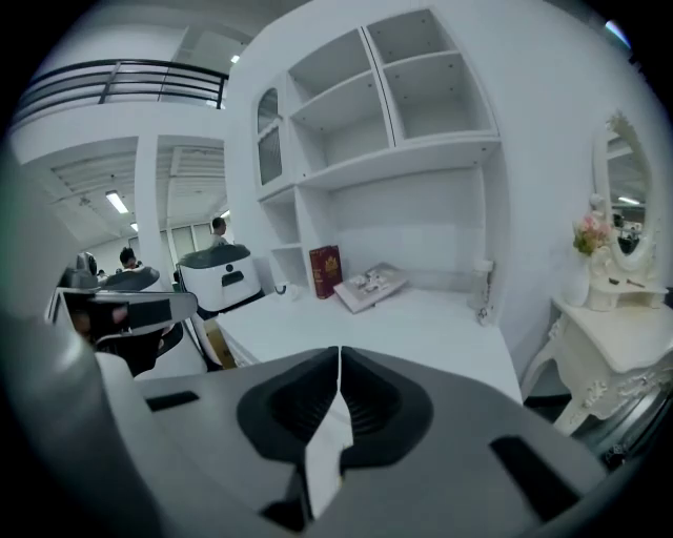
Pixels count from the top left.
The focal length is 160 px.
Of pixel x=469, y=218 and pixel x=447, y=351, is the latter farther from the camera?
no
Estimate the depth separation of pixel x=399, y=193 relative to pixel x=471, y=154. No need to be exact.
29 cm
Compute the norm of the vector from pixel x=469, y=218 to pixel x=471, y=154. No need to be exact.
25 cm
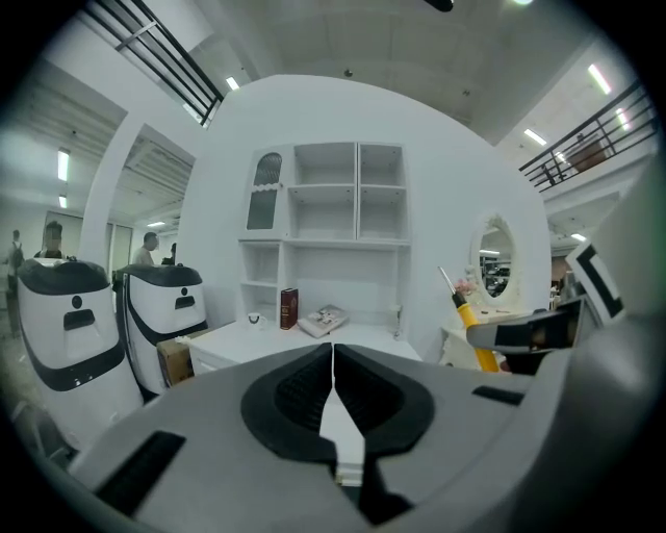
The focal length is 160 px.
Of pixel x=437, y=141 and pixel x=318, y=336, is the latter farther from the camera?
no
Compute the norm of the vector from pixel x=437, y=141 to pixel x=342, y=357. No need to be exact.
172 cm
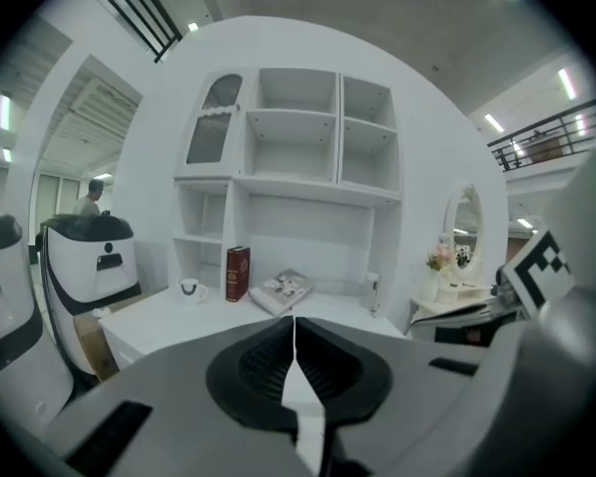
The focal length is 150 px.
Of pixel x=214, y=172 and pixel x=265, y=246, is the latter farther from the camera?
yes
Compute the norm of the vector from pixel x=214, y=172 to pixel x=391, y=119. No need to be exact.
87 cm
